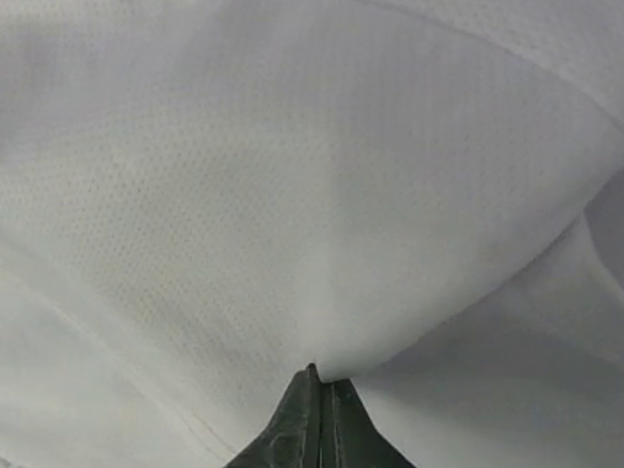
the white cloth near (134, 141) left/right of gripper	left
